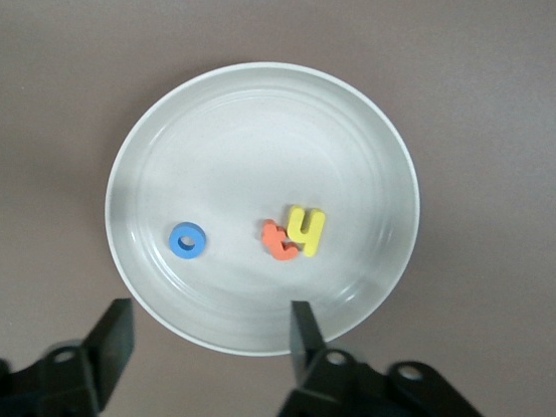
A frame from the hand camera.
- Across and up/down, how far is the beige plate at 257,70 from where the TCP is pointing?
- 2.2 cm to the right; 11.3 cm up
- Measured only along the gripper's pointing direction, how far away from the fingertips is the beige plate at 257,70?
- 7.3 cm
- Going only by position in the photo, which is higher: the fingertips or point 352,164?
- point 352,164
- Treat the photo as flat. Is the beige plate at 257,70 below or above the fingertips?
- above
